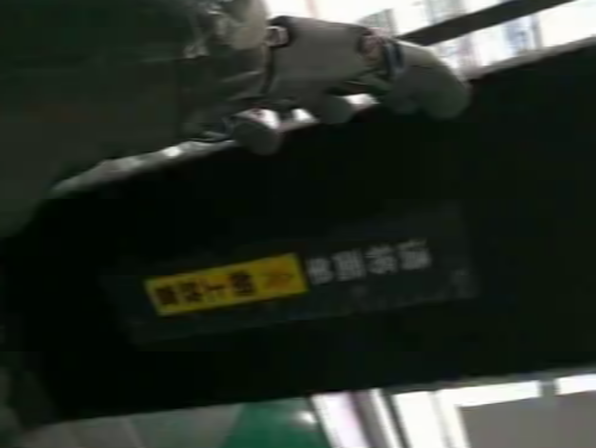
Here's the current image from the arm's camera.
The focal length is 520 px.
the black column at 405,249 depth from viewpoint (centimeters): 23.4
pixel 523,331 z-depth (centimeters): 22.9
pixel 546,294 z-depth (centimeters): 22.0
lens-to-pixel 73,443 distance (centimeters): 35.8
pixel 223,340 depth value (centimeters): 28.9
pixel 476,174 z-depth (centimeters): 21.2
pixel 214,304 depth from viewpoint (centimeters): 28.1
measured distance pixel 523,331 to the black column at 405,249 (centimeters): 6.7
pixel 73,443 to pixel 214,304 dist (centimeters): 17.1
